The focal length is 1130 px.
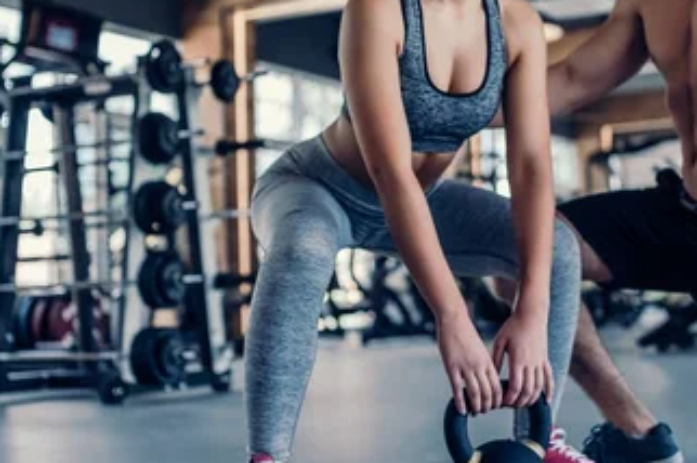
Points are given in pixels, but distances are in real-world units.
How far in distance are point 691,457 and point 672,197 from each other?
614 mm

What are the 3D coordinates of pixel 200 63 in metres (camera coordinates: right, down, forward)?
(-0.62, -0.70, 4.75)

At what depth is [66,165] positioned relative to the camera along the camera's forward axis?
16.0ft

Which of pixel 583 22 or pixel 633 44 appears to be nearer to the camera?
pixel 633 44

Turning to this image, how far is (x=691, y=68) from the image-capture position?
2.02 m

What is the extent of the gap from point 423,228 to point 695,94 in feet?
2.34

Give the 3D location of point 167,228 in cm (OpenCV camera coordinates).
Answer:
(-71, -2, 451)

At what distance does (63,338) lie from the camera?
5388 millimetres

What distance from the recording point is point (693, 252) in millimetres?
2002

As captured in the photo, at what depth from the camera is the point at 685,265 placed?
202cm

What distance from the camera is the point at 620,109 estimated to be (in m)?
15.0

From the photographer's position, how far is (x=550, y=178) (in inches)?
66.6

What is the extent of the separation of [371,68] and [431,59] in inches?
5.5

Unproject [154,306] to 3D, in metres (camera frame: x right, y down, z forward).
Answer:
(-0.75, 0.29, 4.47)

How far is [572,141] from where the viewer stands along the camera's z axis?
52.7ft

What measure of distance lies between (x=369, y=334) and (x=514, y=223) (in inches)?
248

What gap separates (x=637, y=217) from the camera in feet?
6.82

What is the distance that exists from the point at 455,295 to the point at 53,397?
11.3ft

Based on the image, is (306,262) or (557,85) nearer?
(306,262)

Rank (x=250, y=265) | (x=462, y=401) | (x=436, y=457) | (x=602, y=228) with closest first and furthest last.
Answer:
1. (x=462, y=401)
2. (x=602, y=228)
3. (x=436, y=457)
4. (x=250, y=265)

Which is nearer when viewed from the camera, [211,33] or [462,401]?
[462,401]

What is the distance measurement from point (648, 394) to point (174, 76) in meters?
2.24

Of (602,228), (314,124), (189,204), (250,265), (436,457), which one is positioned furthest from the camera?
(314,124)
